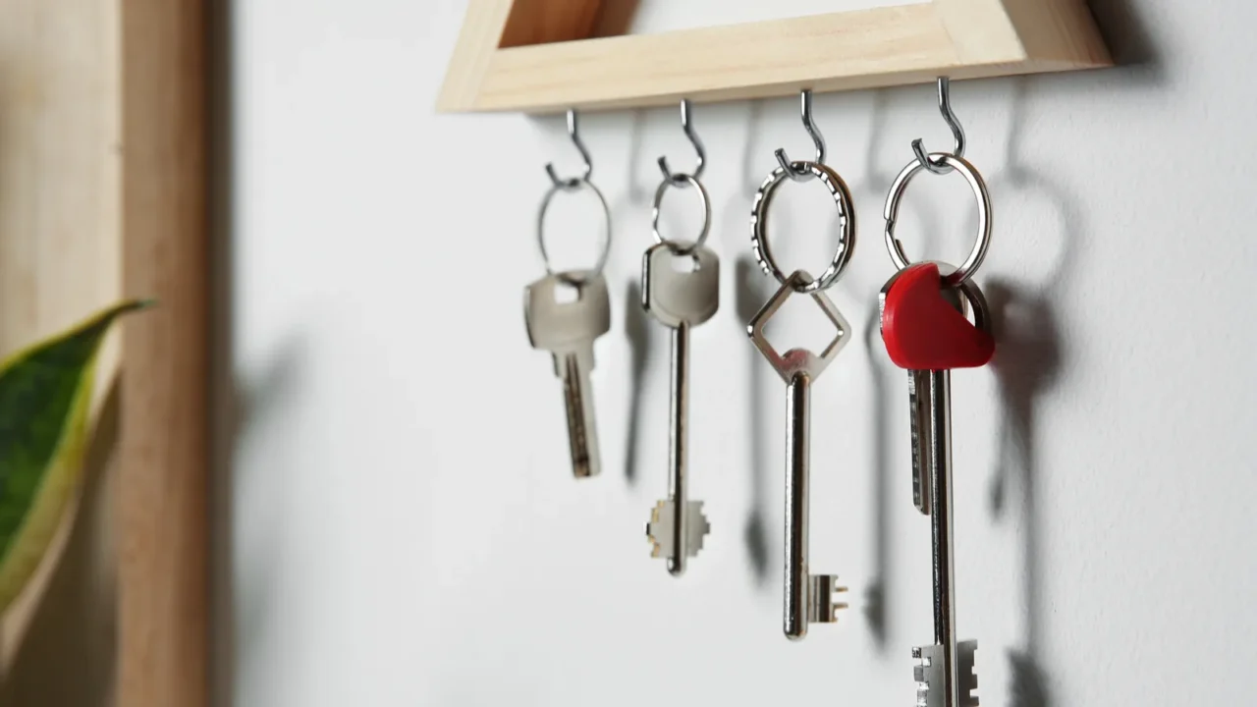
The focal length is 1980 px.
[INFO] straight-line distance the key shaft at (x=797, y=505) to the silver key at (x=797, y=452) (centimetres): 1.2
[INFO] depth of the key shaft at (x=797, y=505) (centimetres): 43.4
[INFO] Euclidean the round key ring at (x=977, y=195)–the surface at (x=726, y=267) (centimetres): 8.3
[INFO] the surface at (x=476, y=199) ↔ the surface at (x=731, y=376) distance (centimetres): 9.5
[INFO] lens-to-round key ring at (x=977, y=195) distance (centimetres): 41.3
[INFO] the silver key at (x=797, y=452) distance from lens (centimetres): 43.4
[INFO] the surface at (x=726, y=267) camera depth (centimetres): 47.9
